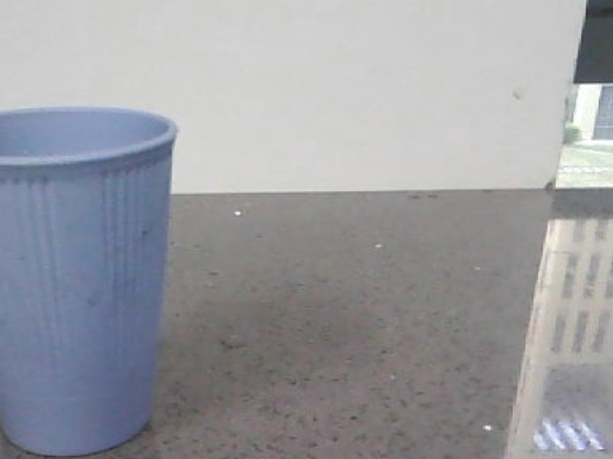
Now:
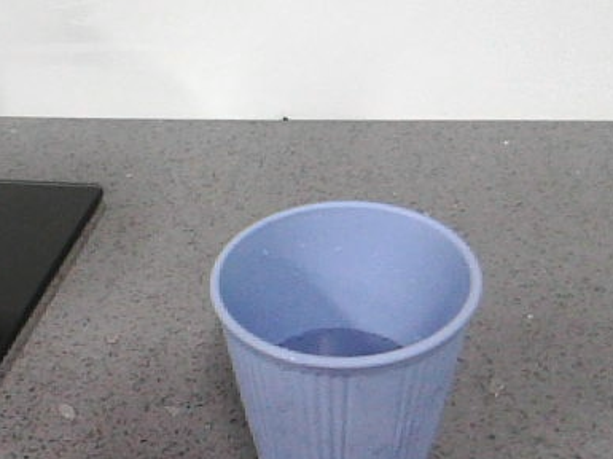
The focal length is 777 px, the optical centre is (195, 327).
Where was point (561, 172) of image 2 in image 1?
[293, 218]
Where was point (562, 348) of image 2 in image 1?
[294, 315]
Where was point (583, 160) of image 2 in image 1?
[311, 211]
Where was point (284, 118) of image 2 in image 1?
hidden
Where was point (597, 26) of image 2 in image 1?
[310, 107]
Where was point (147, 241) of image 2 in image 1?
out of view
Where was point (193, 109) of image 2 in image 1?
out of view
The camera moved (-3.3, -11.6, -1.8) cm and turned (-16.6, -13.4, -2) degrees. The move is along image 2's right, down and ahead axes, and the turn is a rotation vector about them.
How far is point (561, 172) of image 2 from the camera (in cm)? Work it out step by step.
Same point in image 1: (293, 218)
Lens distortion: small
Without the rotation = (293, 218) rotated by (16.6, 13.4, 2) degrees = (516, -37)
Parallax in y = -37 - 172 = -209 px
Pixels from centre = -37 - 327 = -364 px
Depth = (focal length × move down - pixels from centre × move ahead) / parallax = (777 × (-11.6) - (-364) × (-1.8)) / (-209) = (-9013.2 - 655.2) / (-209) = -9668.4 / (-209) = 46.3 cm
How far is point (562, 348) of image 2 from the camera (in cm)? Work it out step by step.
Same point in image 1: (294, 315)
Lens distortion: small
Without the rotation = (294, 315) rotated by (16.6, 13.4, 2) degrees = (504, 80)
Parallax in y = 80 - 348 = -268 px
Pixels from centre = 80 - 327 = -247 px
Depth = (focal length × move down - pixels from centre × move ahead) / parallax = (777 × (-11.6) - (-247) × (-1.8)) / (-268) = (-9013.2 - 444.6) / (-268) = -9457.8 / (-268) = 35.3 cm
